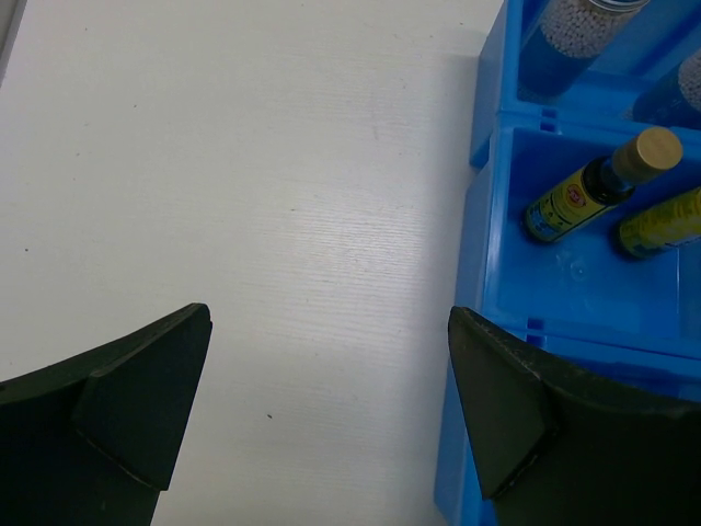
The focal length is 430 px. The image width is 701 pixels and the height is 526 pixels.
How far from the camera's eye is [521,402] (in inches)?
3.48

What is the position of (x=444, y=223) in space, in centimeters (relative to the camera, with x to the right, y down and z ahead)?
(9.6, -4.1, 40.4)

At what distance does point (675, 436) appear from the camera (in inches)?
1.89

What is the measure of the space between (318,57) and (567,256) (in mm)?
313

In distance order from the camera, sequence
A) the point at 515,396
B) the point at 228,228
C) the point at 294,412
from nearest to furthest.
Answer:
1. the point at 515,396
2. the point at 294,412
3. the point at 228,228

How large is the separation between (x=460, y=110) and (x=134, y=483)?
422mm

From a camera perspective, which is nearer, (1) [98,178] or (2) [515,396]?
(2) [515,396]

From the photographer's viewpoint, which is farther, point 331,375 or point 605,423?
point 331,375

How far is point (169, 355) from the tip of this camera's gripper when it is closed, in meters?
0.054

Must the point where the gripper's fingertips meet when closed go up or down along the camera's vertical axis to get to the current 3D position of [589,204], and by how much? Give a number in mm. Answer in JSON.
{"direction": "up", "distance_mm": 63}

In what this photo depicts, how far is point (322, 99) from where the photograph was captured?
1.396 ft

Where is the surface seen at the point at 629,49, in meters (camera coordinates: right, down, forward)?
(0.275, -0.208, 0.407)

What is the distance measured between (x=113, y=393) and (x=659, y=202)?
43.2 centimetres

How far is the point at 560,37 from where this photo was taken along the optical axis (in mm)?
325

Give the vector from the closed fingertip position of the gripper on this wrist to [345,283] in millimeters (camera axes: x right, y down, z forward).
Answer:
(8, -2, 240)

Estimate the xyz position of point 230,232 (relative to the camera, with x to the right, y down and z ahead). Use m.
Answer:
(-0.103, -0.032, 0.396)

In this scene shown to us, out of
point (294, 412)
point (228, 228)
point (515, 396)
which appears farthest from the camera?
point (228, 228)

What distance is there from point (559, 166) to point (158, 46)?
0.399 meters

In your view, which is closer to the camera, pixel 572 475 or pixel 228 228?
pixel 572 475

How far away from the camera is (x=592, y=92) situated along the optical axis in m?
0.434

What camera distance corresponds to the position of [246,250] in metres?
0.393

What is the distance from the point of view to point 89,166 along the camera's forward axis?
0.406m

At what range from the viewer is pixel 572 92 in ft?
1.422

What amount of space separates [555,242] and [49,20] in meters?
0.552

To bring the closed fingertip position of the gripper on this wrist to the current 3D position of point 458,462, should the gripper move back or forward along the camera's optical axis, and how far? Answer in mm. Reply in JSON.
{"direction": "forward", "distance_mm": 169}

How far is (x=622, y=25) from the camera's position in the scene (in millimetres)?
311

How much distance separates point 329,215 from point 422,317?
12.6cm
